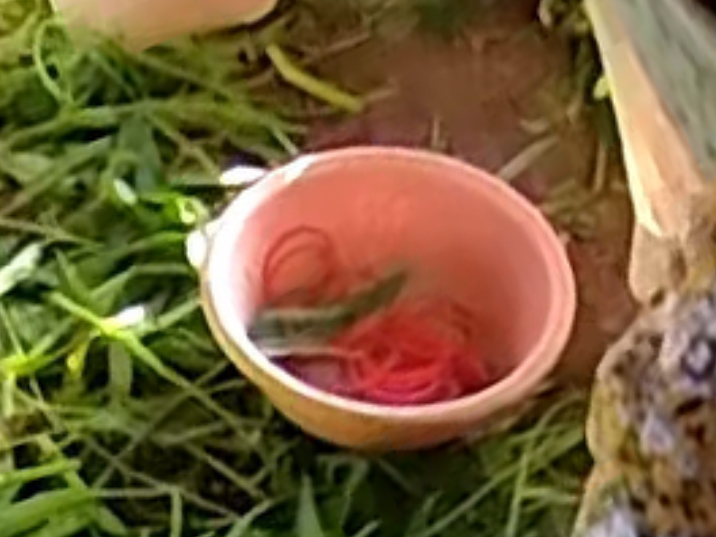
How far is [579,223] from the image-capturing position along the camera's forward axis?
92.5 centimetres

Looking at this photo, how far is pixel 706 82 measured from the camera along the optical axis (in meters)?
0.518

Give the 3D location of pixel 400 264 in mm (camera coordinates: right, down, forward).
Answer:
(24, -2, 877)

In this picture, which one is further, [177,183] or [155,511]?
[177,183]

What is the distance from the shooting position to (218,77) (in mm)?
1011

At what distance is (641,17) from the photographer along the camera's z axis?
1.718 ft

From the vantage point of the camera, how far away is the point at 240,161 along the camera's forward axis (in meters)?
0.954

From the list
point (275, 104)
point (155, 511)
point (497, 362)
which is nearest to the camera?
point (155, 511)

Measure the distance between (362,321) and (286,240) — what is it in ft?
0.200

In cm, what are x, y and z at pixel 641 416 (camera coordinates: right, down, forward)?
(6.5, 3.4, 36.1)

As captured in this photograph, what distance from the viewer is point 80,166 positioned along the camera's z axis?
3.091 feet

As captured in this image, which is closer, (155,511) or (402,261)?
(155,511)

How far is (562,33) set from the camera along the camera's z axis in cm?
104.0

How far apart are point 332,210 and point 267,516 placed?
177 mm

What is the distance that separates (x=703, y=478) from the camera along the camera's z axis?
1.147 feet

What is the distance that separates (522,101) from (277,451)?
0.319 metres

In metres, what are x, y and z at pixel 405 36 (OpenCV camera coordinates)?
(0.032, -0.156, 1.057)

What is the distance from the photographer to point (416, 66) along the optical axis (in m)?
1.035

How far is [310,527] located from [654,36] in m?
0.344

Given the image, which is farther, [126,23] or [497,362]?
[126,23]

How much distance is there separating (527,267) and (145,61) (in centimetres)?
29.0

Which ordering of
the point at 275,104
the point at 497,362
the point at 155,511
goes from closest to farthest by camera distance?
the point at 155,511
the point at 497,362
the point at 275,104

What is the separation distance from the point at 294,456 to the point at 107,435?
9.9 centimetres
